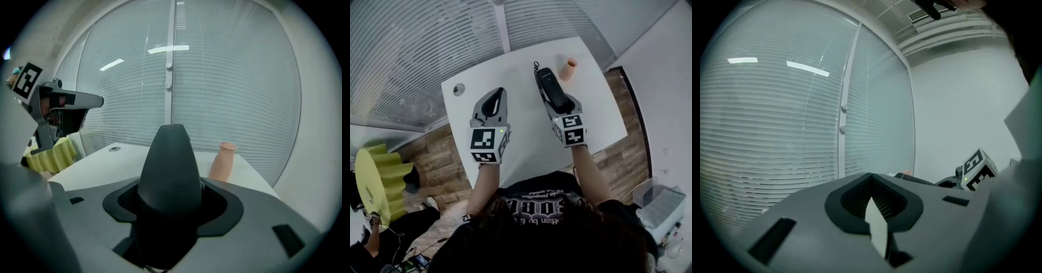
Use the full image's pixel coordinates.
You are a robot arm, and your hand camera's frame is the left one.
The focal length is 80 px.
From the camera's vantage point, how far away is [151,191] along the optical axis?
0.07 m

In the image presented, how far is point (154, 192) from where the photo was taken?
6.9cm

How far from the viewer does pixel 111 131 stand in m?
0.52

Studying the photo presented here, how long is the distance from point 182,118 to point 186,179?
359mm

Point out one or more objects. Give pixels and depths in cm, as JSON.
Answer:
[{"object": "vase", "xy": [223, 160], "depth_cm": 17.1}]

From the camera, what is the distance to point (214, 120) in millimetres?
376

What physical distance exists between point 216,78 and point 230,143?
1.094 feet

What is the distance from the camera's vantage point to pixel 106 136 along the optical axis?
1.769 feet

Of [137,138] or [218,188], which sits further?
[137,138]

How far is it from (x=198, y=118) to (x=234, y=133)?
0.21 meters

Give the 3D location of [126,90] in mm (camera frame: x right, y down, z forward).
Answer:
(-276, -282, 423)

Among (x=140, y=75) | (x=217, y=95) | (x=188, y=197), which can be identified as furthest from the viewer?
(x=140, y=75)

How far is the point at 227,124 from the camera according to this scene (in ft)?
1.19

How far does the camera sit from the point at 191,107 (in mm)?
383

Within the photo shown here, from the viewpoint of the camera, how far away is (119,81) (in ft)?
1.35

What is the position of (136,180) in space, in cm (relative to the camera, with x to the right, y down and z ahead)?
(-4.3, 5.4, 8.7)

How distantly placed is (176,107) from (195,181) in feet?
1.23

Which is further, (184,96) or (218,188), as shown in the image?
(184,96)
